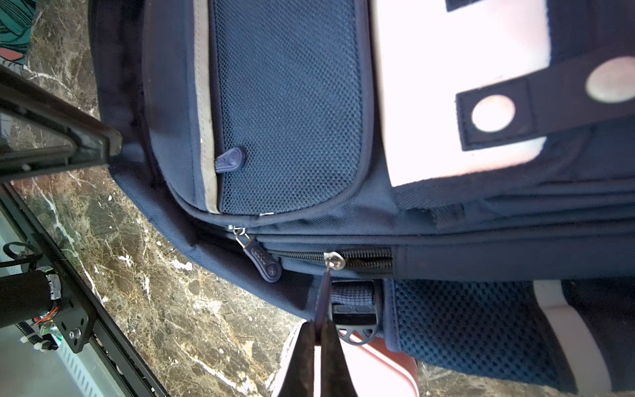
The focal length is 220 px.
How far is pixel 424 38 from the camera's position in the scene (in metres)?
0.086

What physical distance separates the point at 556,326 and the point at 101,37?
1.052ft

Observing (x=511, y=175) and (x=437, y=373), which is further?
(x=437, y=373)

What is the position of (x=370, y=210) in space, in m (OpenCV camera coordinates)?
(0.026, 0.003, 0.103)

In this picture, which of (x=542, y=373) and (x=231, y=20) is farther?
(x=231, y=20)

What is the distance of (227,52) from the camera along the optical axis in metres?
0.133

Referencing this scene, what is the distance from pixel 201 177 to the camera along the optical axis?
144 millimetres

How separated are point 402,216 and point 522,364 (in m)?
0.077

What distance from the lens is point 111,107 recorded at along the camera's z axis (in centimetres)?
17.5

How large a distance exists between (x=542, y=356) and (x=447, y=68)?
117 mm

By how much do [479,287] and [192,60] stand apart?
0.669ft

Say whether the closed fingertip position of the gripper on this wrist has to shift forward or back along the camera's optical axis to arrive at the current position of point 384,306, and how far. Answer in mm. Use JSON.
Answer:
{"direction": "forward", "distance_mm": 27}

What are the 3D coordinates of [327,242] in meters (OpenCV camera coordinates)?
(0.006, 0.019, 0.116)

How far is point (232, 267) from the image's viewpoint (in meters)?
0.146

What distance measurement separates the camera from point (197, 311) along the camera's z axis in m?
0.243

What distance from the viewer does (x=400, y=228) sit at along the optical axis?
10.4cm

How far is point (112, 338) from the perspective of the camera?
30.2 cm

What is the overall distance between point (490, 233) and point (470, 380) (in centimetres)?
12.1

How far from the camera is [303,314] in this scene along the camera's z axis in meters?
0.139

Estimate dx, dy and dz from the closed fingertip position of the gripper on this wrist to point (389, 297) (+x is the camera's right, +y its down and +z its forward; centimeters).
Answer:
(4.1, -0.4, 2.5)

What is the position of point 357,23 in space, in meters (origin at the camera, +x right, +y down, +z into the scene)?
(0.018, -0.071, 0.093)

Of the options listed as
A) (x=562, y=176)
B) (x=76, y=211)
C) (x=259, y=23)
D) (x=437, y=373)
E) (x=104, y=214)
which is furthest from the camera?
(x=76, y=211)

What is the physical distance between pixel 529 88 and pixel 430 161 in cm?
3.7

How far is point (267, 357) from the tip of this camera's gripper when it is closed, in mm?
151

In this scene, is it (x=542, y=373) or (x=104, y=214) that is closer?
(x=542, y=373)

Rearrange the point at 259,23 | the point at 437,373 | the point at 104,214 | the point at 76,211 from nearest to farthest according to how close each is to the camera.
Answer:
the point at 259,23 < the point at 437,373 < the point at 104,214 < the point at 76,211

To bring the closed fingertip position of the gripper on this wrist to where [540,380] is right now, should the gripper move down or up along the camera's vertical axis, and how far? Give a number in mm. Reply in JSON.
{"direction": "down", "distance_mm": 18}
